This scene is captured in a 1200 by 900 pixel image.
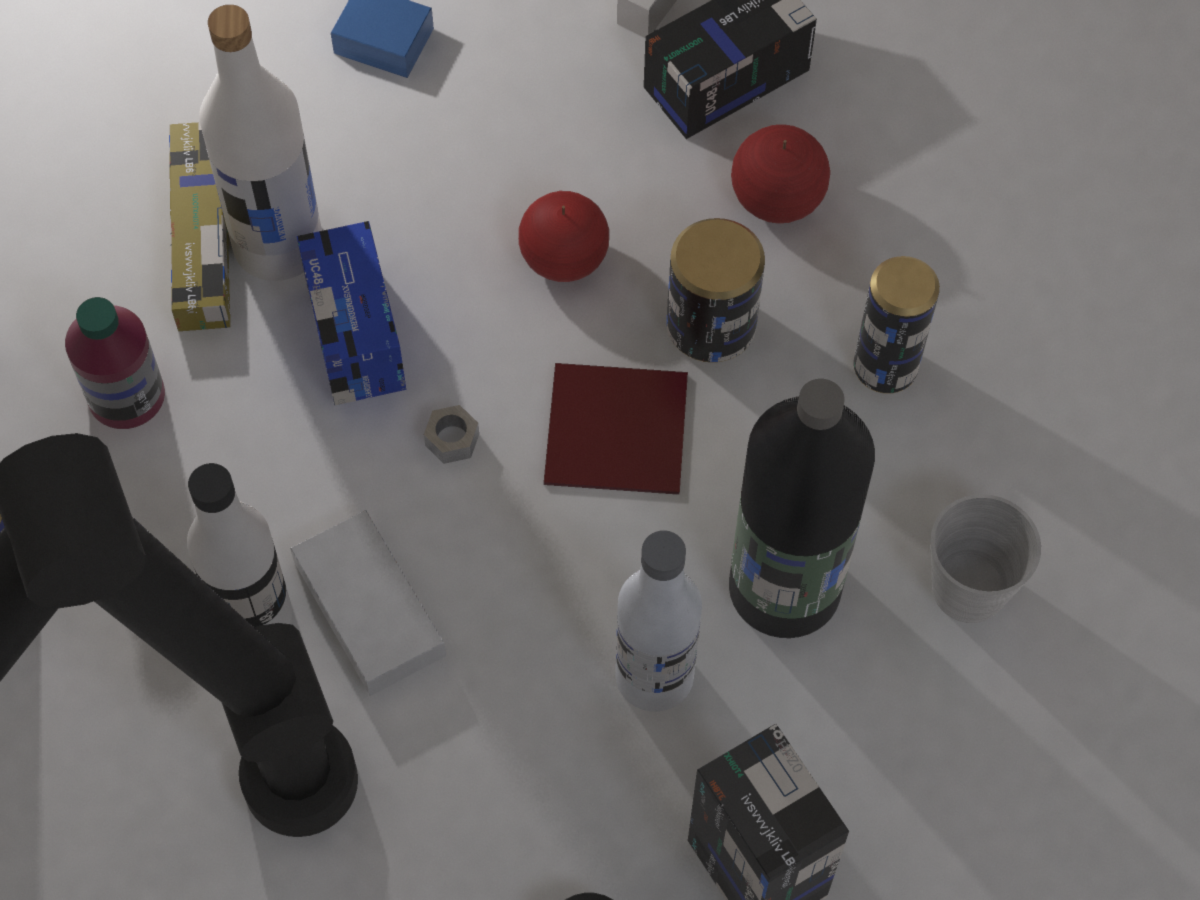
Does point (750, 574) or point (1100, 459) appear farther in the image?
point (1100, 459)

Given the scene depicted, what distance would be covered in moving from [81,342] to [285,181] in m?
0.200

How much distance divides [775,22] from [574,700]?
1.991 feet

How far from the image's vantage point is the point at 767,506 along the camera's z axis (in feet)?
5.242

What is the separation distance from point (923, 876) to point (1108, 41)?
78.1 centimetres

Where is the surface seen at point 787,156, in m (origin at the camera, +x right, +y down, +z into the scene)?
(0.153, -0.240, 1.891)

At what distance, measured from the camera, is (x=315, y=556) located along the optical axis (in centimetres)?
178.1

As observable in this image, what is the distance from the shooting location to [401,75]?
2014 mm

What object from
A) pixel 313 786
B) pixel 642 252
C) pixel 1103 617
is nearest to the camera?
pixel 313 786

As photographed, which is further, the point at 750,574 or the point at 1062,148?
the point at 1062,148

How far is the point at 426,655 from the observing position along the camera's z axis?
1752 millimetres

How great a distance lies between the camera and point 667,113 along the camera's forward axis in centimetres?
199.4

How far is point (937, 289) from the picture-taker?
5.807 feet

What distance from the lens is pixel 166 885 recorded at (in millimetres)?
1693

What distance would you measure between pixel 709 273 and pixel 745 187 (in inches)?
5.31

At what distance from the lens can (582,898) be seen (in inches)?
64.30

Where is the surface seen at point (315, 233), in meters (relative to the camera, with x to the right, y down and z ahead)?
(-0.228, -0.174, 1.858)
